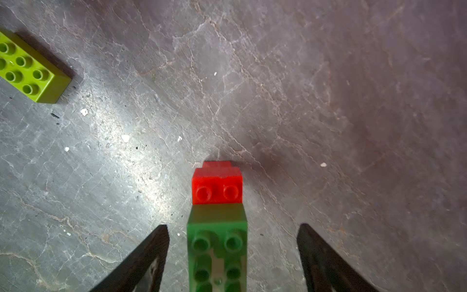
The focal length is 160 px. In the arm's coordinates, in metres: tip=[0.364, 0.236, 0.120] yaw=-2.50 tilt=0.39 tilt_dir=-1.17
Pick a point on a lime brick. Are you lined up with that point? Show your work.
Lime brick: pixel (216, 225)
Going straight down, the gripper lands at: (232, 236)
Gap right in the picture ~ -0.009 m
Gap up in the picture ~ 0.012 m
Picture right, in the arm's axes = (cos(yaw), sin(yaw)) = (cos(-2.50), sin(-2.50)) = (-0.801, -0.598)
Picture up, in the arm's axes = (-sin(yaw), cos(yaw)) = (0.598, -0.801)
Move = gap right * picture right + gap up * picture up = -0.009 * (-0.801, -0.598) + 0.012 * (0.598, -0.801) = (0.014, -0.004) m
New position = tip + move = (0.364, 0.236) + (0.014, -0.004) = (0.378, 0.232) m
Distance to move = sqrt(0.014**2 + (-0.004)**2) = 0.015 m
Lined up (within 0.02 m)? 0.015 < 0.02, so yes
